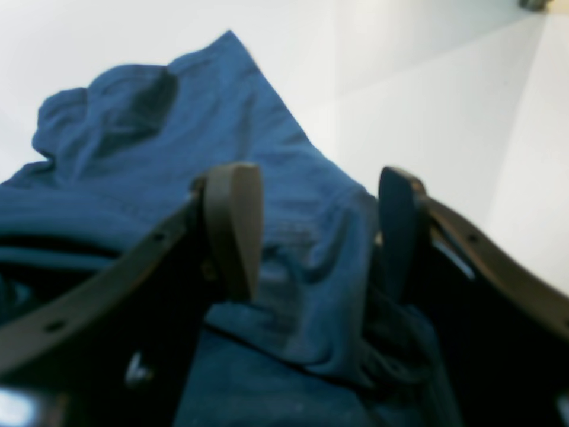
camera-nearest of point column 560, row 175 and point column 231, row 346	point column 231, row 346
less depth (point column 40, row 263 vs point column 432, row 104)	point column 40, row 263
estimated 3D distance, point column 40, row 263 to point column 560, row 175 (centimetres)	29.0
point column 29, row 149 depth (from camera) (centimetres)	23.9
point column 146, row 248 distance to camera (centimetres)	7.8
